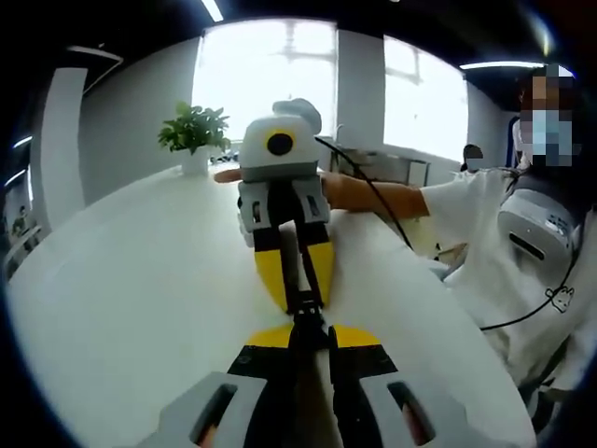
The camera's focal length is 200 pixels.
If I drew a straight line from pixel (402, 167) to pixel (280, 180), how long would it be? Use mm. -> 2603 mm
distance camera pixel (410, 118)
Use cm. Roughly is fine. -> 204 cm
